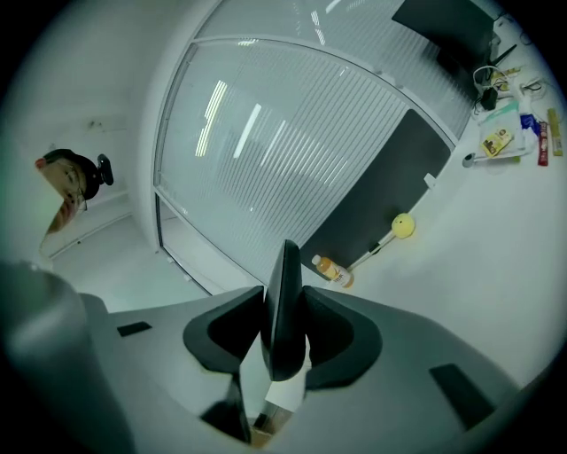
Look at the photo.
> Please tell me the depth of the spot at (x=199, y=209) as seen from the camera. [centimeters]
81.7 cm or so.
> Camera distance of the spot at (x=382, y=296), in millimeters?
322 mm from the camera.
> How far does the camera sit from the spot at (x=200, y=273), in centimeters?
Roughly 168.0 cm from the viewpoint.
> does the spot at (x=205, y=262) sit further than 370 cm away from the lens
no
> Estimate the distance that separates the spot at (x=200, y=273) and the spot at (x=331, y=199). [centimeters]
About 198.3 cm.
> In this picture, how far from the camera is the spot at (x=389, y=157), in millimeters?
About 358 mm.
